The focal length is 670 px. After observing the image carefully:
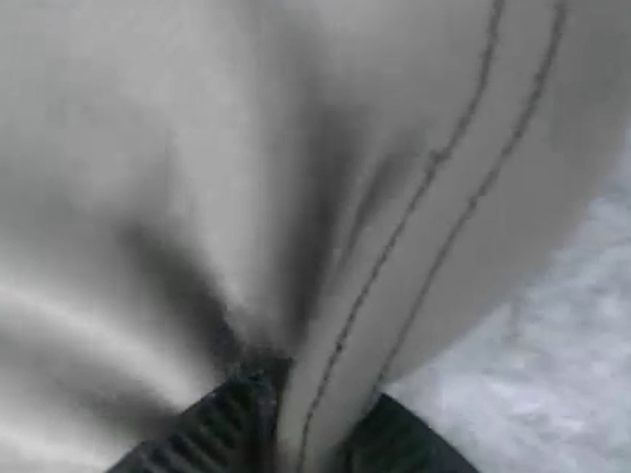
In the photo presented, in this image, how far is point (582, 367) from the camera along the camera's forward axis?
0.11m

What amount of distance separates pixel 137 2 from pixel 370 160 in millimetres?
36

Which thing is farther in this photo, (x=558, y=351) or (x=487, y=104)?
(x=558, y=351)

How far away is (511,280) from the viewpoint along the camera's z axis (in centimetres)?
10.1

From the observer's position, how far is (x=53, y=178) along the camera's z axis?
102mm

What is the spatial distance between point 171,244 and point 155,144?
1.6 cm

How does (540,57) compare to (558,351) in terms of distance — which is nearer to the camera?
(540,57)

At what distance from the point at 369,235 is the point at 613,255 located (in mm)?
38

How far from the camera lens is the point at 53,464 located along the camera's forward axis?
0.13m

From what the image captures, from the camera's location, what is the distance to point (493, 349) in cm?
11.3

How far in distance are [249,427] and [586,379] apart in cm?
5.8

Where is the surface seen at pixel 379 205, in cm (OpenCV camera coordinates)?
(0.9, -0.4, 9.8)

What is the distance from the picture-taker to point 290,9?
3.39 inches

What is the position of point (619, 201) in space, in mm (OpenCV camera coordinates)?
(44, -5, 97)

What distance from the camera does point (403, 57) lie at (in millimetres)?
87

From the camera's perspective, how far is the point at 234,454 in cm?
10.2

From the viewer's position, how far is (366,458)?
10.3 centimetres

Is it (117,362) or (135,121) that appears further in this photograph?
(117,362)

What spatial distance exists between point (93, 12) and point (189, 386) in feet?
0.21

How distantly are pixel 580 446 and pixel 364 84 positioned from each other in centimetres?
8.0

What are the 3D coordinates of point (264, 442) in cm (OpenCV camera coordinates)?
(-0.9, 3.6, 11.5)
